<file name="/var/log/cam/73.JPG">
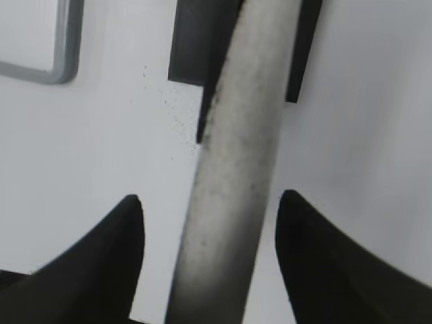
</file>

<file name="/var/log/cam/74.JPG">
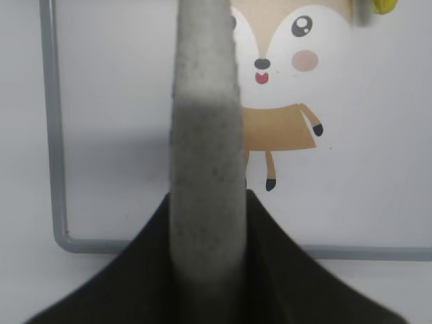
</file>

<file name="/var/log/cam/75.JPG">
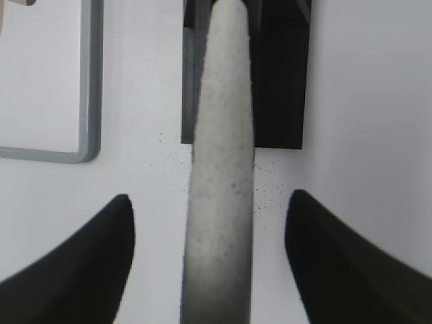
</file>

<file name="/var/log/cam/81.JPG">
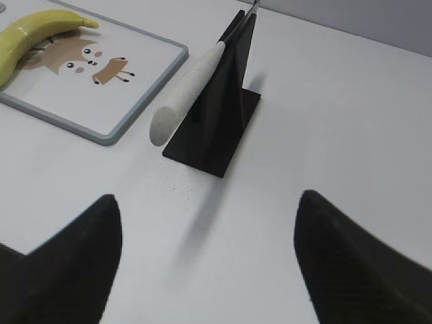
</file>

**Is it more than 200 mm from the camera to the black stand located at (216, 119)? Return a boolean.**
True

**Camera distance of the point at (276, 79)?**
518 mm

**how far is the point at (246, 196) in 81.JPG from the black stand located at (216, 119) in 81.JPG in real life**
94 mm

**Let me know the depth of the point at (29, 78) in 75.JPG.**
231 mm

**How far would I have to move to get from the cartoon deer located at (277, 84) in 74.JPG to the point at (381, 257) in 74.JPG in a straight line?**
116 mm

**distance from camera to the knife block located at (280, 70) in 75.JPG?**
211 mm

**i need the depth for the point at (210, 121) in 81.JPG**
369 mm

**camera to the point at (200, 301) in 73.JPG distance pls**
80 mm

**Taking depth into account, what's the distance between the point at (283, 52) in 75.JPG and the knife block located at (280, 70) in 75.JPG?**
10 mm

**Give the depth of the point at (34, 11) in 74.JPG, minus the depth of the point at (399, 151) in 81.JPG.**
-277 mm

